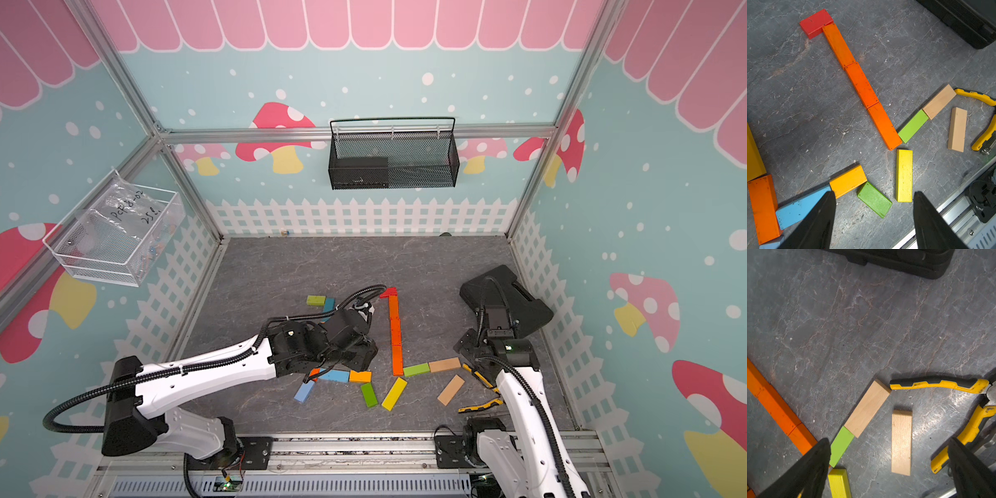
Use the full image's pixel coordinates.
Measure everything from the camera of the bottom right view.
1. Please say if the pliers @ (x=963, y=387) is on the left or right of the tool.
For the pliers @ (x=963, y=387), it's right.
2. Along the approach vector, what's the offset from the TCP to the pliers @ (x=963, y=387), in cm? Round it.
9 cm from the fingertips.
